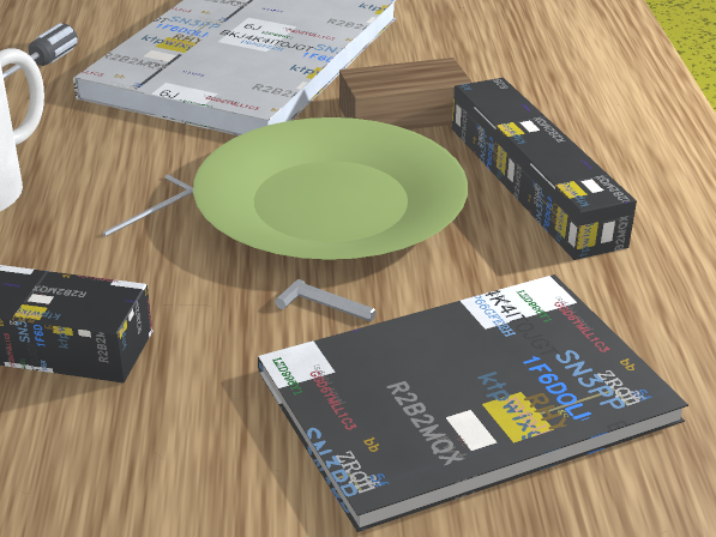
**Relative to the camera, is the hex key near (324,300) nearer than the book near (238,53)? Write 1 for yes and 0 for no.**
1

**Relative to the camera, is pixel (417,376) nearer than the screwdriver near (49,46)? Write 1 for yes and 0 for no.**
1

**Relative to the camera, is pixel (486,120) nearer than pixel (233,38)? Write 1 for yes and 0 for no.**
1

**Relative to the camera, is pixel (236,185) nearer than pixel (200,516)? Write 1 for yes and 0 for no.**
0

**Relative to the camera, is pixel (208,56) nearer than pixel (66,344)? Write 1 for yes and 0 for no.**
0

